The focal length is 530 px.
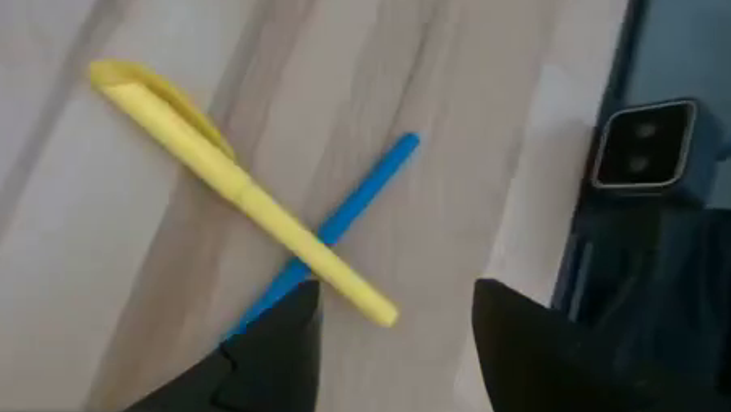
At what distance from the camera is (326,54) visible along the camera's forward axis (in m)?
0.224

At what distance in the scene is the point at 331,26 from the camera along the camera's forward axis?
0.226 meters

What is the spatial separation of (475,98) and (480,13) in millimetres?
45

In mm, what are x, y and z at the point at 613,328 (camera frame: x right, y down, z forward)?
(138, 68, 292)

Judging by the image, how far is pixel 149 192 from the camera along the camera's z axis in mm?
185

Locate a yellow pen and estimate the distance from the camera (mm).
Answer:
(239, 193), 185 mm

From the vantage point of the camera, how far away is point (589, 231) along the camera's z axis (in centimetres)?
29.2

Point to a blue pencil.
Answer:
(347,219)

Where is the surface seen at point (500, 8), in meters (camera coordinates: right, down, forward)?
(0.070, -0.102, 0.275)

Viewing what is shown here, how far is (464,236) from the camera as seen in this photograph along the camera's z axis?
0.251 m

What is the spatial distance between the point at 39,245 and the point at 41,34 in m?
0.071

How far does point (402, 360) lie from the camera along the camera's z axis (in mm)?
229

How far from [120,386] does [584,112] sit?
267 millimetres

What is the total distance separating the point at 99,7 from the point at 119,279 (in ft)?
0.314

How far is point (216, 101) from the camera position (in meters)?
0.199

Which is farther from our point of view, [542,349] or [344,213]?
[344,213]

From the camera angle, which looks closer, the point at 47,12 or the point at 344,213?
the point at 47,12

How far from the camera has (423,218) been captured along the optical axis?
0.241 metres

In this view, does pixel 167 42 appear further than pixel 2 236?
Yes
